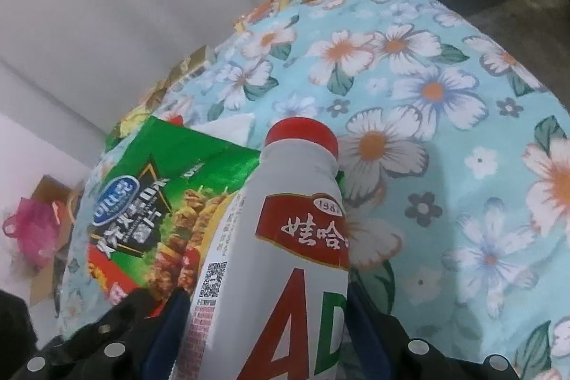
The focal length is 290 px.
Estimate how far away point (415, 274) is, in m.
0.118
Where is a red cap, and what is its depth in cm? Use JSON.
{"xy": [307, 129], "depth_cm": 14.5}
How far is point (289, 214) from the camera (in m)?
0.107
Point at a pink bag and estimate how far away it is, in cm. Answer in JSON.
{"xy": [34, 225], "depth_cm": 84.6}
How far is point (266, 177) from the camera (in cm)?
12.3
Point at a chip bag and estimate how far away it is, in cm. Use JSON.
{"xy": [162, 202], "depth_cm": 20.5}
